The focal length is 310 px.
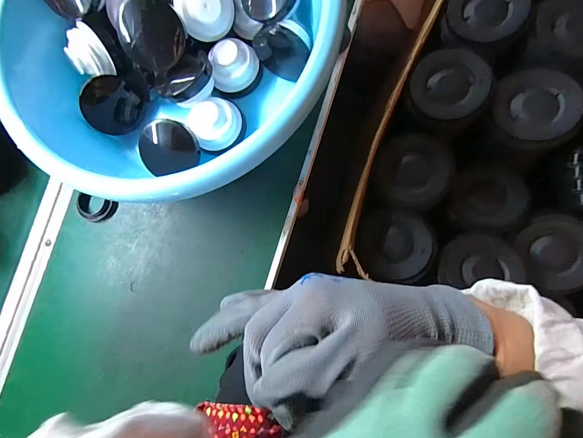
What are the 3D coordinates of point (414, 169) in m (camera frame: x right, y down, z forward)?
(0.193, -0.078, 0.486)

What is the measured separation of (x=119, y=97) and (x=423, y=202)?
1.593 ft

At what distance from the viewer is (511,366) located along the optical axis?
0.191 m

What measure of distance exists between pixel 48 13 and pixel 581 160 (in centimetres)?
80.9

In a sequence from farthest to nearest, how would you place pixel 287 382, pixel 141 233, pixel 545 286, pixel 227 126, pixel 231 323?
pixel 545 286 > pixel 141 233 > pixel 227 126 > pixel 231 323 > pixel 287 382

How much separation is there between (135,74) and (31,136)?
6.33 inches

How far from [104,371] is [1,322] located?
16.6 cm

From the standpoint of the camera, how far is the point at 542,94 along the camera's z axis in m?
0.438

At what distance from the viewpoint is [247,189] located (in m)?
0.439

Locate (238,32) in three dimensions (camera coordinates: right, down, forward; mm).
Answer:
(-74, -260, 432)

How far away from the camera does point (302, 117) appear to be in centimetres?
29.8

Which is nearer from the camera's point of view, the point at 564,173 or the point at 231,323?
the point at 231,323

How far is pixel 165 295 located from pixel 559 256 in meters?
0.595

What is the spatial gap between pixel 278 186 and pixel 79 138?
0.267m

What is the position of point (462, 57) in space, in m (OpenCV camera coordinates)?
(0.250, -0.236, 0.453)

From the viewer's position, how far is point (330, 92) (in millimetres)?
427

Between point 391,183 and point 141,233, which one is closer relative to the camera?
point 141,233

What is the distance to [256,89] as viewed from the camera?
43.5 cm

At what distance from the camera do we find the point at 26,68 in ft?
1.186

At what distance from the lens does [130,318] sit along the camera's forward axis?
17.23 inches

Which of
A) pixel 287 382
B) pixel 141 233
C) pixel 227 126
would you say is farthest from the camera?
pixel 141 233

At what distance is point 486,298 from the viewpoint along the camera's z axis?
0.828 feet

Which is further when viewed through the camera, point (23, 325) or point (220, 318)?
point (23, 325)
